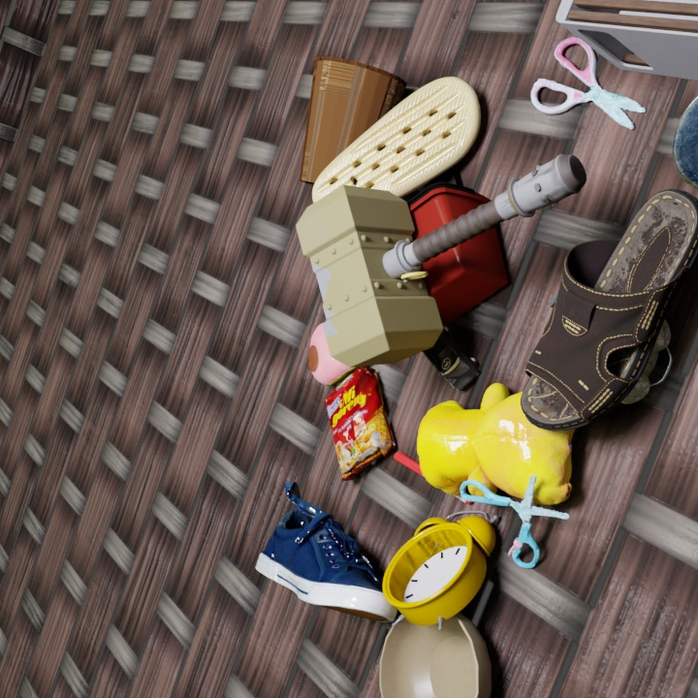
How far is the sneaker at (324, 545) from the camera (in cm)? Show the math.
Edge pixels: (280, 519), (391, 621)
Real size across the line of sight ≈ 18.6 cm
Apparent size = sqrt((391 - 280)^2 + (621 - 519)^2) = 151 px
Focal length ≈ 890 px
Distance from the camera = focal length * real size / apparent size = 890 * 18.6 / 151 = 109.6 cm
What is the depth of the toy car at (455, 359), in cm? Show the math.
Edge pixels: (436, 340), (473, 385)
Real size across the line of sight ≈ 6.9 cm
Apparent size = sqrt((473 - 436)^2 + (385 - 340)^2) = 58 px
Distance from the camera = focal length * real size / apparent size = 890 * 6.9 / 58 = 105.9 cm
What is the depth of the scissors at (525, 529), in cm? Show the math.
Edge pixels: (464, 481), (535, 566)
Real size across the line of sight ≈ 11.6 cm
Apparent size = sqrt((535 - 464)^2 + (566 - 481)^2) = 111 px
Distance from the camera = focal length * real size / apparent size = 890 * 11.6 / 111 = 93.0 cm
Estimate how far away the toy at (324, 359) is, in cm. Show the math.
Edge pixels: (314, 329), (347, 374)
Real size across the line of sight ≈ 7.6 cm
Apparent size = sqrt((347 - 314)^2 + (374 - 329)^2) = 56 px
Distance from the camera = focal length * real size / apparent size = 890 * 7.6 / 56 = 120.8 cm
